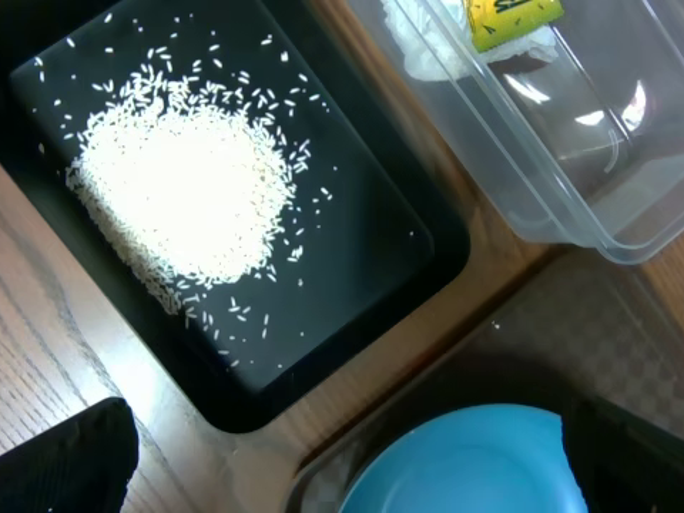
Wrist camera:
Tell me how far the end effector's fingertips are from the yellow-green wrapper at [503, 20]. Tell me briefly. The gap is 27.2 cm.
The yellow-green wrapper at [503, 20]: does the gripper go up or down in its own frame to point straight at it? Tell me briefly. Shift up.
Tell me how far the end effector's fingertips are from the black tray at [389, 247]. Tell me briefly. The gap is 22.0 cm.
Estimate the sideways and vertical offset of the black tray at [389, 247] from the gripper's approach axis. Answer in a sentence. The gripper should go 2.9 cm to the right and 5.8 cm down.
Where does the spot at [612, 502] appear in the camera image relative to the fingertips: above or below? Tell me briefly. In the camera image, the spot at [612, 502] is below the fingertips.
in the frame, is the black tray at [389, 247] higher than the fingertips Yes.
